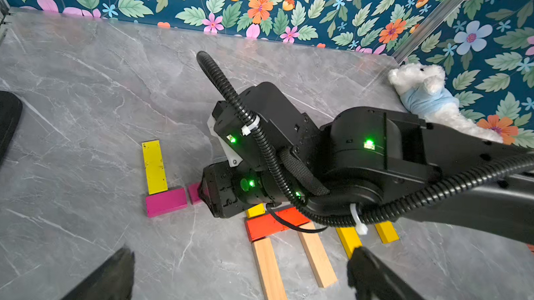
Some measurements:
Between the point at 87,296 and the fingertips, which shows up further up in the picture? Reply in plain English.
The fingertips are further up in the picture.

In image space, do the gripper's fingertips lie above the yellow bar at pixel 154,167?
No.

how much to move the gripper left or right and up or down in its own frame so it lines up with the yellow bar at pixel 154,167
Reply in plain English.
The in-plane displacement from the gripper axis to the yellow bar at pixel 154,167 amounts to 15.3cm to the left and 12.9cm down.

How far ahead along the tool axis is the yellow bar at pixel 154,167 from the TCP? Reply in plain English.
The approach depth from the fingertips to the yellow bar at pixel 154,167 is about 24.4cm.

